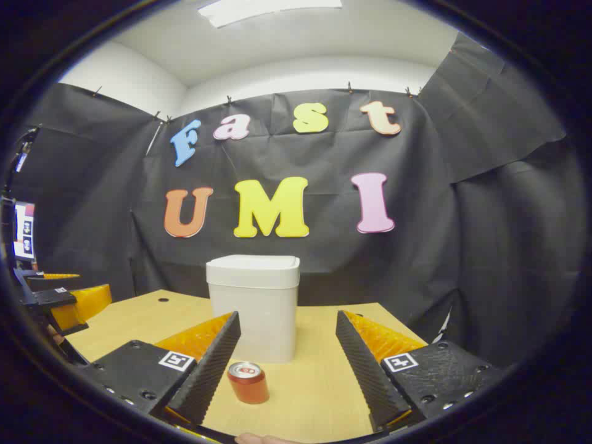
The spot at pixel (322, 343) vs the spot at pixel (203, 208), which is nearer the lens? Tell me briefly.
The closer one is the spot at pixel (322, 343).
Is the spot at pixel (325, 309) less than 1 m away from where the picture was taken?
yes
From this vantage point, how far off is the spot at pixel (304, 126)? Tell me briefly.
Roughly 0.958 m.
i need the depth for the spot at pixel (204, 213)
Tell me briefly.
Its depth is about 0.942 m.
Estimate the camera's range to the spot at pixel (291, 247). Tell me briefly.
Somewhere near 0.869 m.
